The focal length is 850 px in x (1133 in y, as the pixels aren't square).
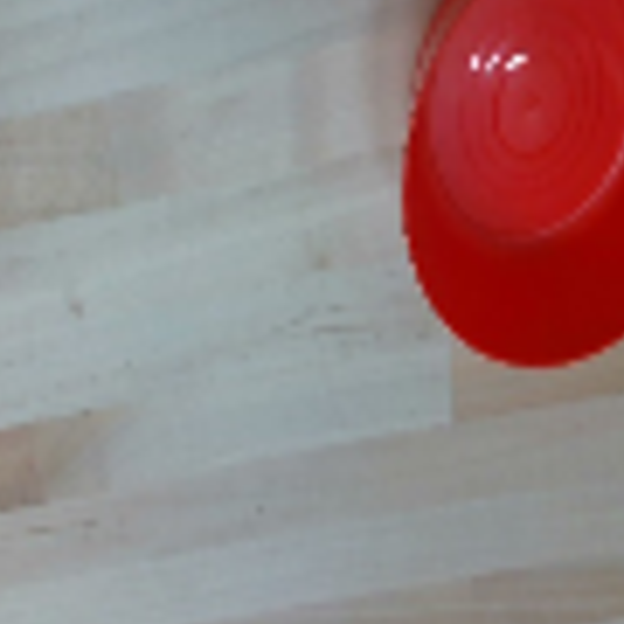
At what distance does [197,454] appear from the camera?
1.332ft

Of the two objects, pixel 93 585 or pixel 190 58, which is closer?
pixel 190 58

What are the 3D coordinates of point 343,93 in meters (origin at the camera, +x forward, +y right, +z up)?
(0.339, 0.012, 0.065)

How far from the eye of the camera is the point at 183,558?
43.1 centimetres

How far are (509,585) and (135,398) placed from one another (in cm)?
20.3

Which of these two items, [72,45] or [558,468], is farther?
[558,468]

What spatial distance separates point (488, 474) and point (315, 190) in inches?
5.56

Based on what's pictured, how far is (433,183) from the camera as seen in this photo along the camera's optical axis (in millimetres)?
353

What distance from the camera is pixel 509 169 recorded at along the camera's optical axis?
355 mm

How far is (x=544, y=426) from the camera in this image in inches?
16.07

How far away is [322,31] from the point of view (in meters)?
0.33

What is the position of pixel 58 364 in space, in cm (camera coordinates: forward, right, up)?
(38.3, -11.4, -1.8)

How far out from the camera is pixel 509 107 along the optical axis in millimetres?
345

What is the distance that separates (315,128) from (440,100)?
0.05m

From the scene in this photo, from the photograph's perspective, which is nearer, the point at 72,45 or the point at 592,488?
the point at 72,45

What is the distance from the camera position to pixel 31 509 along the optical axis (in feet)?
1.36

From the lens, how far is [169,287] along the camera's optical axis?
1.213 feet

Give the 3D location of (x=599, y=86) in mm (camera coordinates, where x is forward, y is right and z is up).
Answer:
(343, 113, 67)

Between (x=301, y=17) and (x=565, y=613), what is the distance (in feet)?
0.90

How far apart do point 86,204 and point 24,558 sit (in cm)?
15.4

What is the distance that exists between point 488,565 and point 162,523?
163 mm
